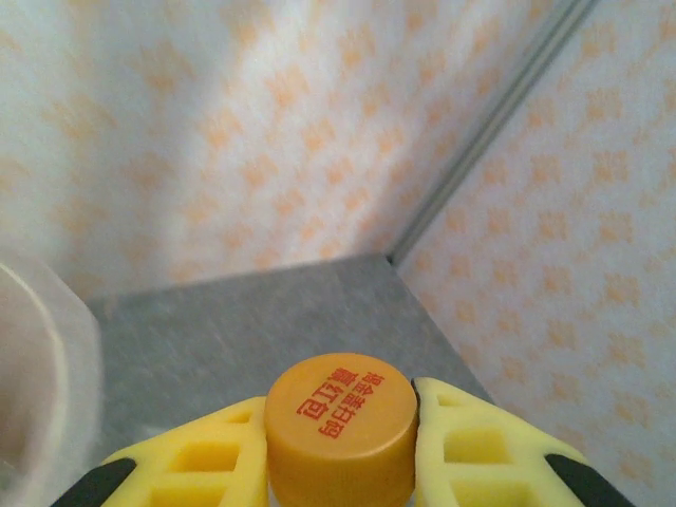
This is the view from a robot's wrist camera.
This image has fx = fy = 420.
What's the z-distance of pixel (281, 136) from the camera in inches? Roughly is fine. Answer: 21 inches
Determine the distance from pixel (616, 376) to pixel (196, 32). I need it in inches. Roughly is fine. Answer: 29 inches
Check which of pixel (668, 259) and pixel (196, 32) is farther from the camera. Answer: Pixel (668, 259)
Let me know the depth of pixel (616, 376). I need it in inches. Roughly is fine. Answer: 25 inches
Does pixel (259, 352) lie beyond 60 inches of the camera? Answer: No
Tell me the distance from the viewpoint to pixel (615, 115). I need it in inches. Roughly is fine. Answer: 24 inches
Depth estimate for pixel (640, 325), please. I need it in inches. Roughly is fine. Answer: 24 inches
